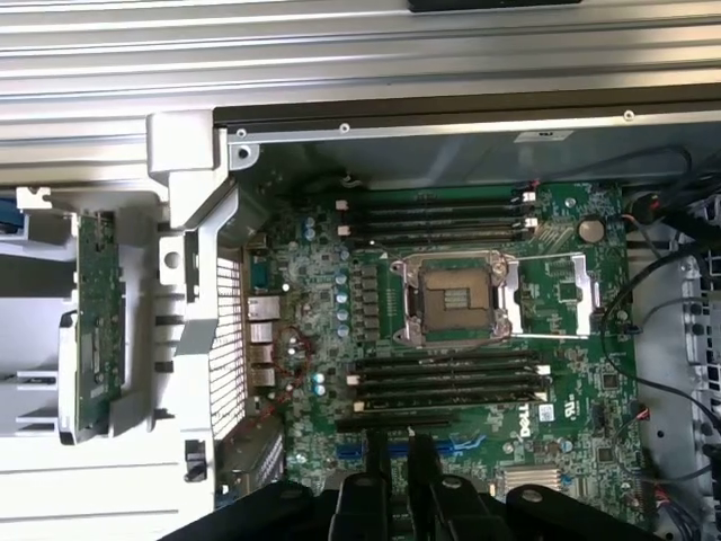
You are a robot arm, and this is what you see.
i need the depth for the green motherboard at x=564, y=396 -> 350 millimetres
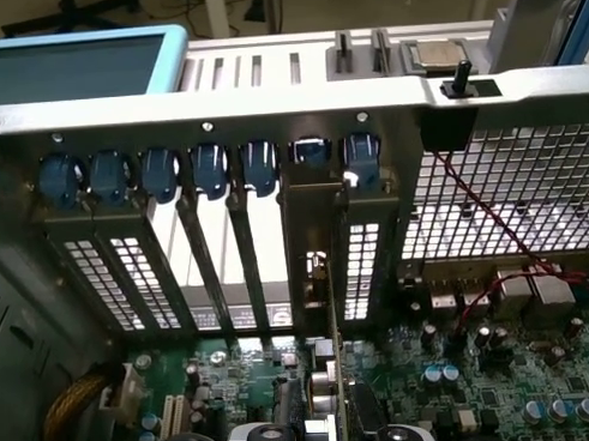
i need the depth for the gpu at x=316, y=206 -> 189 millimetres
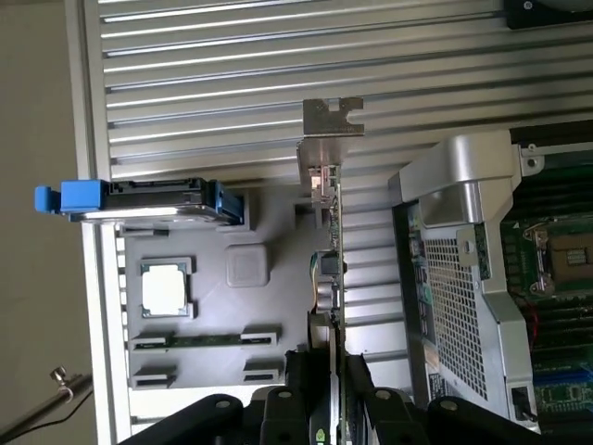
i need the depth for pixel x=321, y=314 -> 153 millimetres
